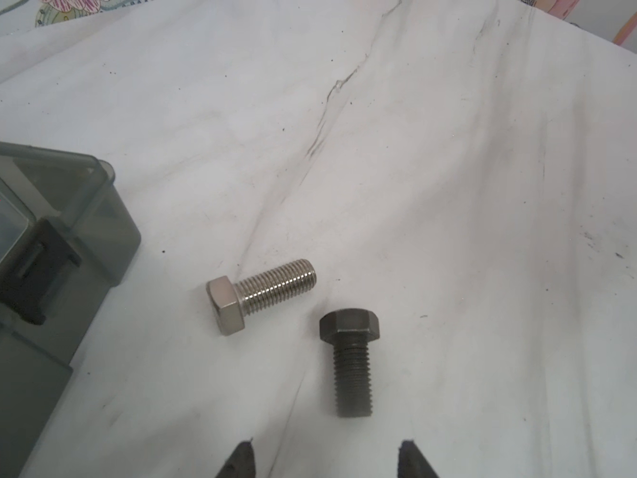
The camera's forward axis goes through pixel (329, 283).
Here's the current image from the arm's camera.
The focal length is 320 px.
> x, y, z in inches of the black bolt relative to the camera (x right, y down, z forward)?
(0.3, 0.8, 5.3)
